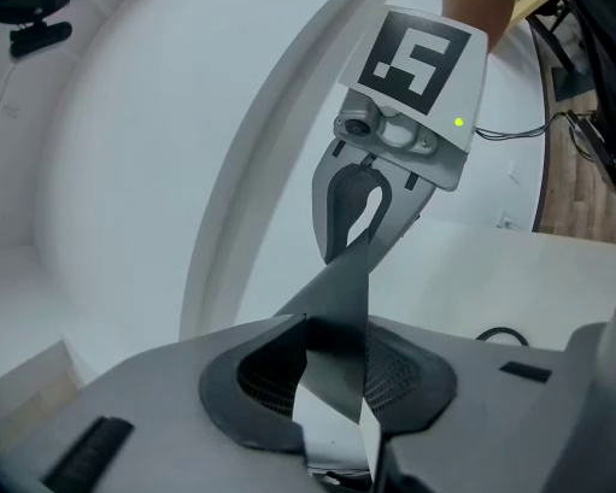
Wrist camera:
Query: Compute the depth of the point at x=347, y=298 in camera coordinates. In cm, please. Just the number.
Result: 10.6
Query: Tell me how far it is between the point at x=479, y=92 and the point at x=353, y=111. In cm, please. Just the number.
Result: 7.9
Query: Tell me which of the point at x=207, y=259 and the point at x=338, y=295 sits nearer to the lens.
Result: point at x=338, y=295
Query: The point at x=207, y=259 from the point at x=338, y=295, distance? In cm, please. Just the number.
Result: 64.6
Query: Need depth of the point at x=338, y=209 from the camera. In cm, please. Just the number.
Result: 17.7
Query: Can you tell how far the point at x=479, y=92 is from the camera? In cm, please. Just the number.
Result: 4.9
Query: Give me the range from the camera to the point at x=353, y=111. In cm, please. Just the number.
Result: 10.3
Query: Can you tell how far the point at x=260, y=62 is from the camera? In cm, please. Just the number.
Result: 36.7
